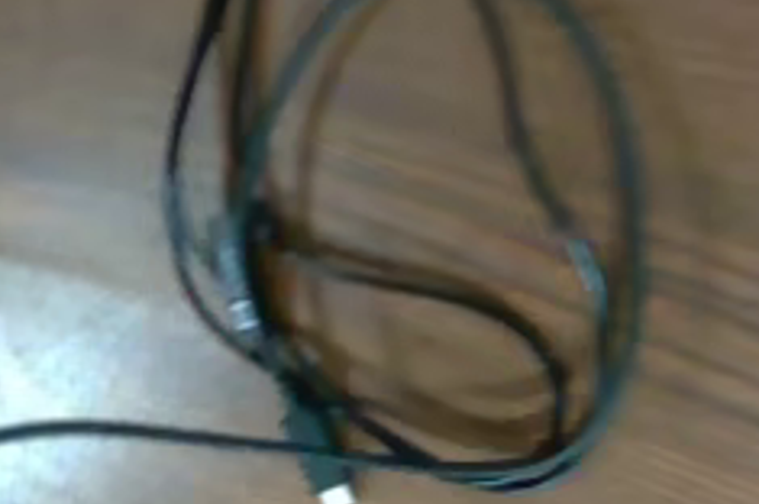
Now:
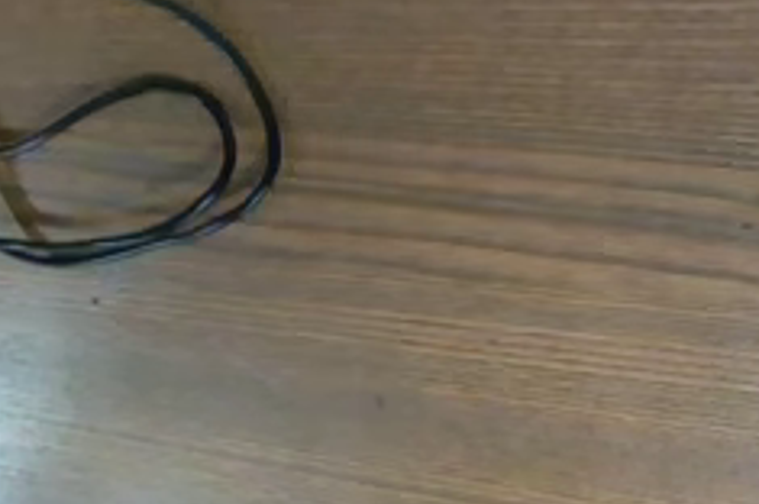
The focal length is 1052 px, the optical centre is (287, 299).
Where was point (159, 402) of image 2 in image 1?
out of view
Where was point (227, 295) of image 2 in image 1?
[635, 438]
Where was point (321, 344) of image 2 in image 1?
out of view
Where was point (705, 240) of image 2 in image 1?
out of view
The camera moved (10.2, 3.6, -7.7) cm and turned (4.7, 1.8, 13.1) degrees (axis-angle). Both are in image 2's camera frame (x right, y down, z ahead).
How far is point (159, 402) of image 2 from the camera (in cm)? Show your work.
Same point in image 1: out of view, so can't triangulate
Depth ≈ 35.1 cm
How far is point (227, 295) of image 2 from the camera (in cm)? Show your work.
Same point in image 1: (635, 438)
Lens distortion: small
With the camera's turn undone = (635, 438) rotated by (-4.7, -1.8, -13.1) degrees = (635, 445)
Parallax in x = 635 - 227 = 408 px
Pixels from centre = 635 - 287 = 348 px
Depth = (focal length · move right - pixels from centre · move ahead) / parallax = (1052 · 10.2 - 348 · (-7.7)) / 408 = (10730.4 - (-2679.6)) / 408 = 13410 / 408 = 32.9 cm
